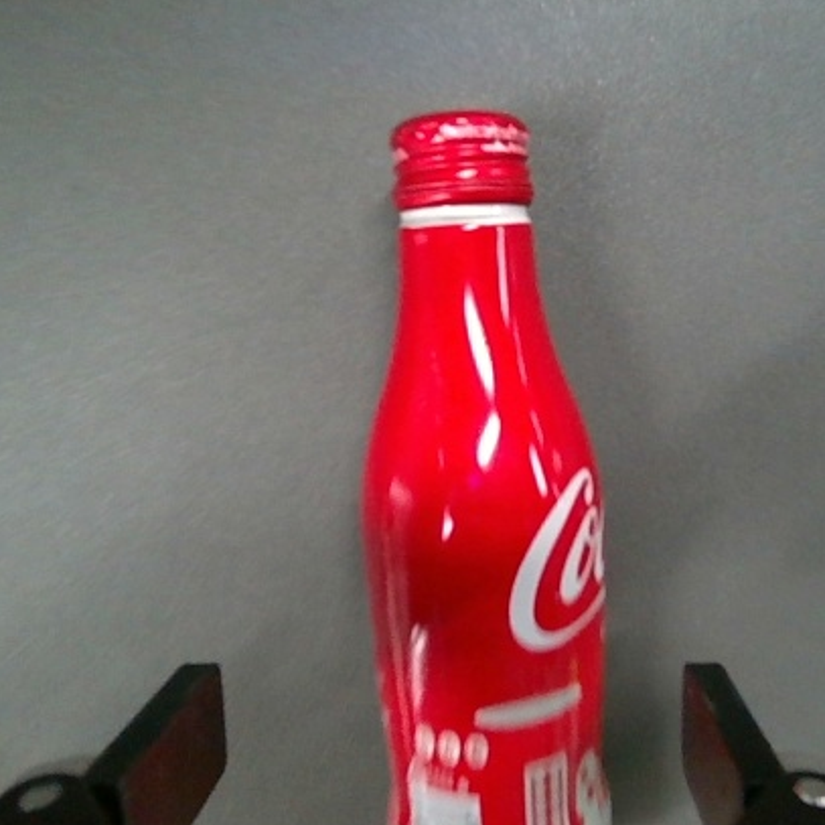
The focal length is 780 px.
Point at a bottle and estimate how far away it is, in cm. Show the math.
Location: (448, 730)
Opposite edges: (363, 508), (600, 500)
Apparent size = √((600 - 363)² + (508 - 500)²) = 237 px
True size ≈ 4.7 cm
Depth = focal length · true size / apparent size = 780 · 4.7 / 237 = 15.5 cm
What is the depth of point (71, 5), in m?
0.177
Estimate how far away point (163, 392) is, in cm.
19.0
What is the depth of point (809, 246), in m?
0.188
